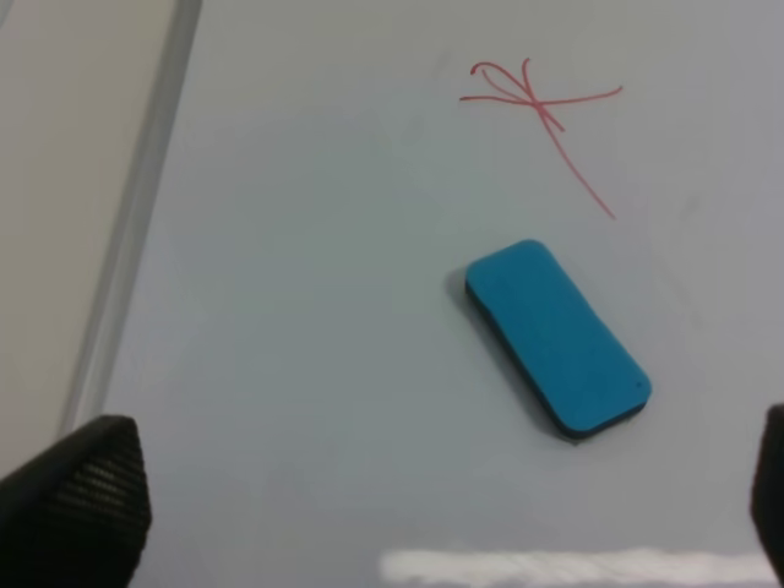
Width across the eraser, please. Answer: Approximately 4.8 cm.
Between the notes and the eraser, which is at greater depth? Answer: The notes.
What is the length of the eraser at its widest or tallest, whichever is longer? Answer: Approximately 10.4 cm.
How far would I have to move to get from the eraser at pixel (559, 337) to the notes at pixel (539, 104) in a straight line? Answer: Approximately 15.8 cm.
